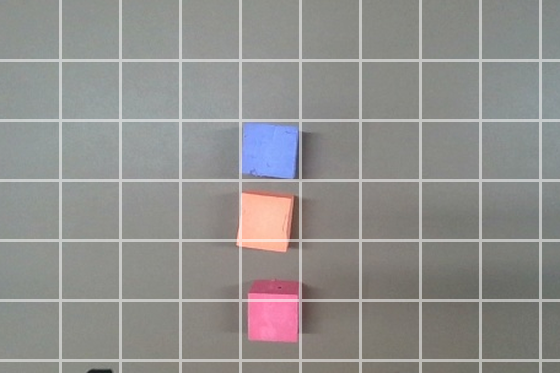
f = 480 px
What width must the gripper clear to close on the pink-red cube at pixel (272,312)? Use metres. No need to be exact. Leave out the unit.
0.06
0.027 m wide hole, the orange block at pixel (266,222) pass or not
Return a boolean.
false
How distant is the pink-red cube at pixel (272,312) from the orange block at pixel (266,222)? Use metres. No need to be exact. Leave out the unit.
0.11
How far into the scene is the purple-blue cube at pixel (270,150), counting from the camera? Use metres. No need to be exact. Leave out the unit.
0.54
